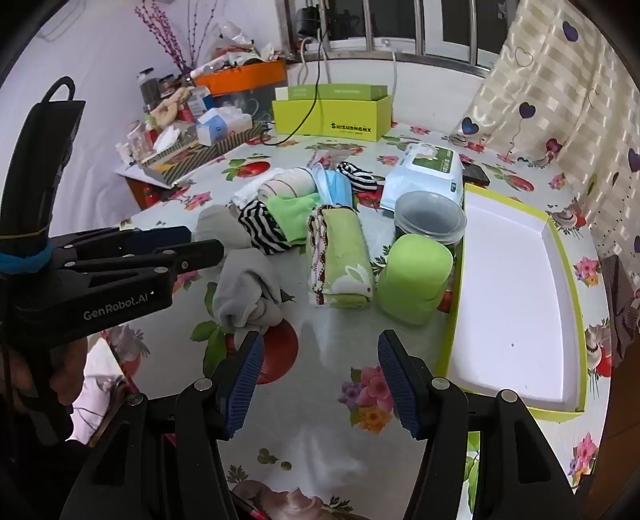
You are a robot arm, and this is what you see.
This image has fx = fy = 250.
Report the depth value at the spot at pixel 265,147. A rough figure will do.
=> 50 cm
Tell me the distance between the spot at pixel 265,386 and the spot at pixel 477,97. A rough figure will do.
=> 69 cm
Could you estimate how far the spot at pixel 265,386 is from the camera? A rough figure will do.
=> 17 cm
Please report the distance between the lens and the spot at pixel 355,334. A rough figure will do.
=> 20 cm
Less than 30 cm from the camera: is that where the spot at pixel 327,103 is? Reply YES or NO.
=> NO
